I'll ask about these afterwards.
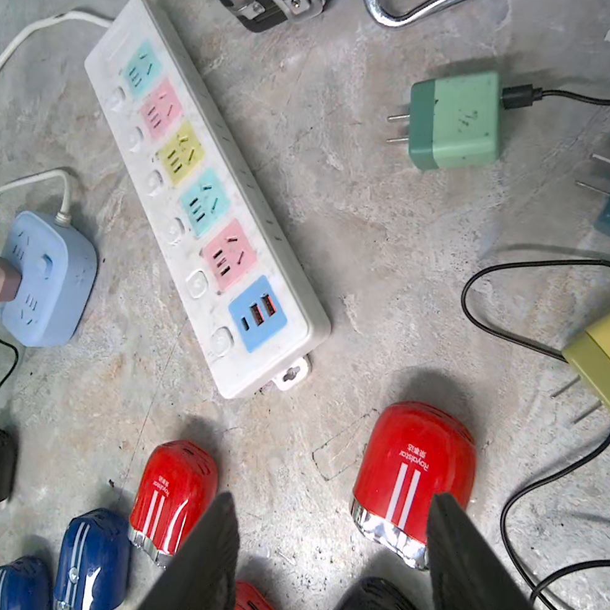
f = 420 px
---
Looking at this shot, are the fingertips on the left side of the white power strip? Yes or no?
no
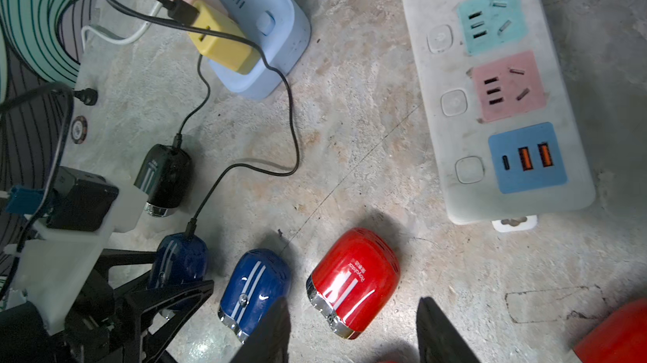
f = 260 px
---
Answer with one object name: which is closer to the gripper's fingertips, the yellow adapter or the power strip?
the power strip
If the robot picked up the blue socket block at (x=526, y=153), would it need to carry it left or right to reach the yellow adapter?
left
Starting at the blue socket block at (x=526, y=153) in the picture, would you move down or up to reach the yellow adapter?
up
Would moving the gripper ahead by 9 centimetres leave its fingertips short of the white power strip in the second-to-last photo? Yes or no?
yes
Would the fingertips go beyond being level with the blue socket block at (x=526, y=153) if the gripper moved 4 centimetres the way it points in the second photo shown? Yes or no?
no
